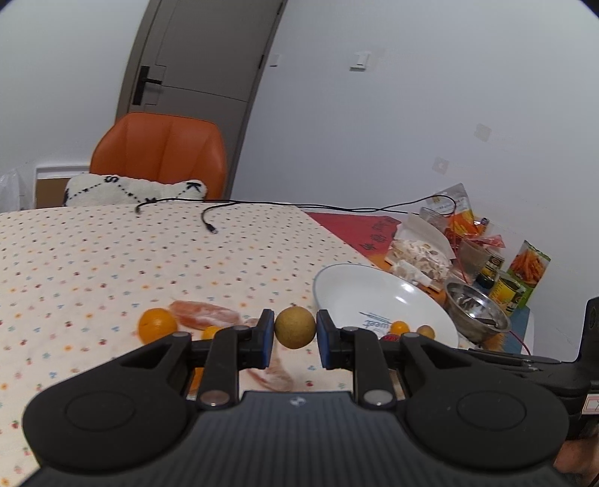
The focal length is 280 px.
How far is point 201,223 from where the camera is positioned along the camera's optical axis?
480mm

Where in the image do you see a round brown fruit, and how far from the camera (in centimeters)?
(294,327), 13.8 centimeters

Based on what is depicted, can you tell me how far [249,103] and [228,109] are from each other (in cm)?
15.7

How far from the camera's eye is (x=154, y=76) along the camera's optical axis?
3.942 ft

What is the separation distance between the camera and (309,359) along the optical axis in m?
0.269

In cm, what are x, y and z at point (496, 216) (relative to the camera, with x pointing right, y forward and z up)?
(63.2, 71.9, 10.7)

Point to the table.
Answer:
(112, 255)

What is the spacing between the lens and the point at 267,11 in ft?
4.403

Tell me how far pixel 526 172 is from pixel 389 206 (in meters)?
0.546

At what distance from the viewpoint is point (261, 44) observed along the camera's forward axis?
1471 mm

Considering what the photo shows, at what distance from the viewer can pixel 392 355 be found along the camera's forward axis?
3.79 inches

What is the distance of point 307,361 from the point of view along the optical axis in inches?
10.45

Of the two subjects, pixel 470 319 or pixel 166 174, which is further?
pixel 166 174

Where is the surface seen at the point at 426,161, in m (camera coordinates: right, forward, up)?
(0.463, 0.890, 0.319)

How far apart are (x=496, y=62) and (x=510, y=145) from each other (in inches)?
12.72

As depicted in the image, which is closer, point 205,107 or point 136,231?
point 136,231

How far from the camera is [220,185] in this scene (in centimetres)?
84.3

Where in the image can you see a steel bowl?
[477,311]

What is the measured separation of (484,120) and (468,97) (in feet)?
0.349

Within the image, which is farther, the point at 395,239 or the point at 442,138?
the point at 442,138
